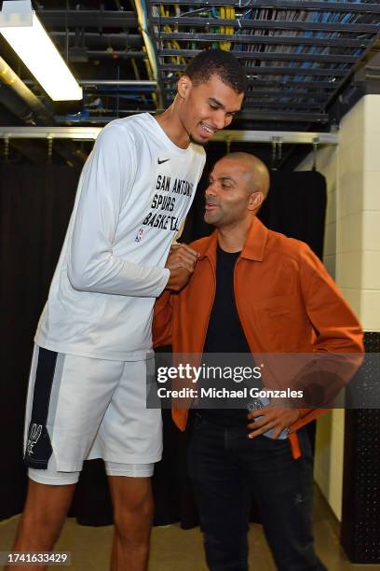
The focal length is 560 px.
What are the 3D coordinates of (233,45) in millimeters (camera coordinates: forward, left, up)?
(2834, -220, 1220)

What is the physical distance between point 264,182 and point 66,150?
2472 mm

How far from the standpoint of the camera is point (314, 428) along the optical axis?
10.4 feet

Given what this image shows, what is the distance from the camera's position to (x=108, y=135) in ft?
5.06

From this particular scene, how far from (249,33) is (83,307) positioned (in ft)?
6.13

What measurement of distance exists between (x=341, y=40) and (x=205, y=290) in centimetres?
137

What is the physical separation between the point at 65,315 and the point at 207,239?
664mm

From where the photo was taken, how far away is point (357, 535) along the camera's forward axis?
109 inches

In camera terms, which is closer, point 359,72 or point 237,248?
point 237,248

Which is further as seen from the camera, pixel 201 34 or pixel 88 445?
pixel 201 34

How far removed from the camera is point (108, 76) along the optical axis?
425 centimetres

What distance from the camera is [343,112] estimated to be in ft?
10.6

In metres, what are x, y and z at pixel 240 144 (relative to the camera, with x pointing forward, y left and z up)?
(4.64, -0.42, 1.18)

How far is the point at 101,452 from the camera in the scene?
5.94 feet

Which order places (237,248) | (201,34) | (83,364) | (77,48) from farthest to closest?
(77,48)
(201,34)
(237,248)
(83,364)

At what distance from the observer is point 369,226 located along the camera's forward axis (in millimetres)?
2859

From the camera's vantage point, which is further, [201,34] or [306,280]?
[201,34]

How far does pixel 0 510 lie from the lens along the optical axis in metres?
3.16

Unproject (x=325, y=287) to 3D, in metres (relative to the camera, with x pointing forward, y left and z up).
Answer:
(1.70, -0.41, -0.01)

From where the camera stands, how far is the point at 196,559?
2.81 metres

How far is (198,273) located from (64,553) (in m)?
1.57

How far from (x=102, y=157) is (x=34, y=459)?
0.87 metres

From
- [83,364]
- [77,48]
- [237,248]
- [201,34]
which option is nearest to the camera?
[83,364]
